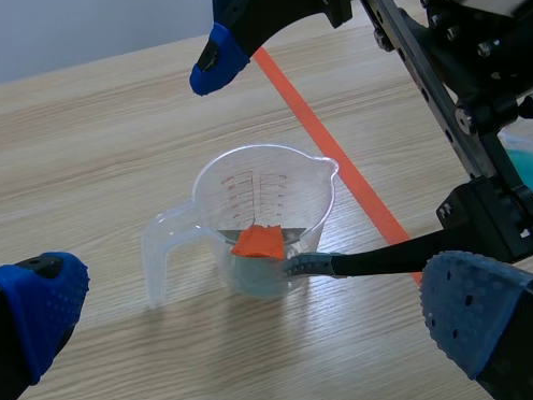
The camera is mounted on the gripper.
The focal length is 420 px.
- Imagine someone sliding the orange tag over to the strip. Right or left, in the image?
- right
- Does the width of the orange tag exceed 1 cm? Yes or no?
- yes
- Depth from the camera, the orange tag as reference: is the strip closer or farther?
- farther
